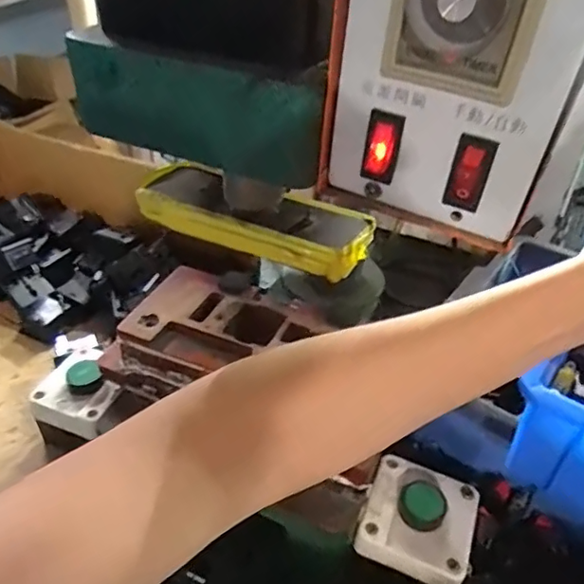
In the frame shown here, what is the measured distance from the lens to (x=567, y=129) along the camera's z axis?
19.1 centimetres

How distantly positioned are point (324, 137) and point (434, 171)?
0.155 feet

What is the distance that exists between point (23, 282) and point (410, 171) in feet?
1.50

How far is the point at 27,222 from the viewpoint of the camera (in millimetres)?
585

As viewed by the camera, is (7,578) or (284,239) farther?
(284,239)

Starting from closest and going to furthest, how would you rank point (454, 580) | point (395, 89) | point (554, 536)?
point (395, 89), point (454, 580), point (554, 536)

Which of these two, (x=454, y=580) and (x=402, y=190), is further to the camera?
(x=454, y=580)

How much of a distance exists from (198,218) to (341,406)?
161mm

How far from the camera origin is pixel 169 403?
0.815 ft

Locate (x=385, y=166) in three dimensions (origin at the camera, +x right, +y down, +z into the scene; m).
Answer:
(0.039, -0.052, 0.233)

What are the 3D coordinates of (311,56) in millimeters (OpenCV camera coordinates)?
(8, -97, 230)

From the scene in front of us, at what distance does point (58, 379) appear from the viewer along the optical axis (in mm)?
446

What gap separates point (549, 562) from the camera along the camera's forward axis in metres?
0.39

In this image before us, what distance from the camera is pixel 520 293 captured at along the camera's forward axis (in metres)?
0.27

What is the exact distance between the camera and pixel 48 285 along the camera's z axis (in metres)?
0.56

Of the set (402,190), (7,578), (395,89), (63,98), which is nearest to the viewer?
(7,578)

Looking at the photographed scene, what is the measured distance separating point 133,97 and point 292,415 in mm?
160

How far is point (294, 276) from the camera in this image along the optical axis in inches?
21.53

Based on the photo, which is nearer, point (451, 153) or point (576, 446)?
point (451, 153)

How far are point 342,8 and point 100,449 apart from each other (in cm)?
19.6

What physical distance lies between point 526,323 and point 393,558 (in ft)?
0.60

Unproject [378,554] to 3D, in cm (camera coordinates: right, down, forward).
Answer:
(5.4, 16.4, 35.9)

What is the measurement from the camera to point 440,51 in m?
0.19
